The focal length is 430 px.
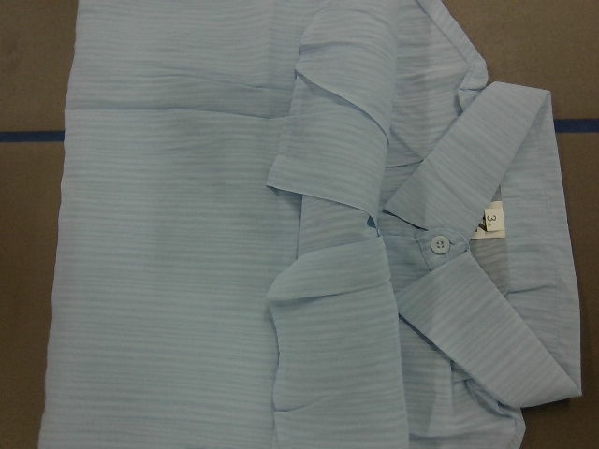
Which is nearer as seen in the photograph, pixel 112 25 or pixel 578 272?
pixel 578 272

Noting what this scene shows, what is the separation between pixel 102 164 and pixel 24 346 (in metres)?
0.15

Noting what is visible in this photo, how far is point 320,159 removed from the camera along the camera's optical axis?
1.007 feet

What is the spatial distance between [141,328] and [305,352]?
0.399 feet

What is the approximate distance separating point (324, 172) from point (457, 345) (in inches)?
5.72

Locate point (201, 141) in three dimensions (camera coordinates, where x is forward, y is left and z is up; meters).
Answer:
(0.337, 0.077, 0.064)

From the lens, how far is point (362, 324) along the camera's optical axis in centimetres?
28.2

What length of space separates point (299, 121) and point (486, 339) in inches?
7.81

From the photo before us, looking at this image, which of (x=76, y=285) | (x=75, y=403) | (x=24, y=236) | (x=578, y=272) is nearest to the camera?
(x=578, y=272)

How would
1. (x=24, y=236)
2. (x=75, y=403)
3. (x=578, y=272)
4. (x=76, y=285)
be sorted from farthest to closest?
(x=24, y=236) → (x=76, y=285) → (x=75, y=403) → (x=578, y=272)

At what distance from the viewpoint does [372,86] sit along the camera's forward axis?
0.30 m

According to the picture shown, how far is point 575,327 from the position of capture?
10.76 inches

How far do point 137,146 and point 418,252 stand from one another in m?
0.23

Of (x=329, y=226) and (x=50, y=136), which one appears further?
(x=50, y=136)

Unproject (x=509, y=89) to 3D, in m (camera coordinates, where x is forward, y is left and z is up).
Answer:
(0.303, -0.146, 0.094)

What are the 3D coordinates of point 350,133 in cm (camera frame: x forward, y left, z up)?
(30.0, -3.5, 6.2)

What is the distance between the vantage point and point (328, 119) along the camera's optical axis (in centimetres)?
30.9

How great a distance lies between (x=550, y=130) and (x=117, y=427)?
36.3 centimetres

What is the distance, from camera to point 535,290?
0.28 metres

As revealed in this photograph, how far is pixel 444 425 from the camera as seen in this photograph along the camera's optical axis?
276mm

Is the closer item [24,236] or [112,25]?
[24,236]

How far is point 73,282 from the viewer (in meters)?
0.33

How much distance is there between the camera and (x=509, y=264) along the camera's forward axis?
285 millimetres
